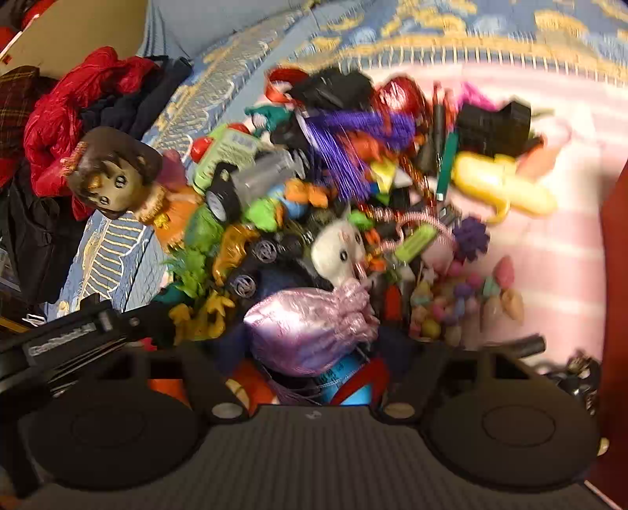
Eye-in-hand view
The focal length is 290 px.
Q1. What distance is the point at <104, 259> from the camera at, in centimeters?
A1. Roughly 42.0 cm.

Q2. Guess how far the point at <470, 82> is from the lens. (in centimeters)
A2. Roughly 22.8 cm.

Q3. Please compute the straight-line distance between the point at <470, 82> and the point at <70, 260>. (in centimeters)
A3. Roughly 86.8 cm.

Q4. Find the distance between the point at <357, 238> and the camera. (in centimeters)
A4. Roughly 18.1 cm.

Q5. depth of the point at <118, 142>
(in centimeters)
A5. Roughly 18.5 cm.

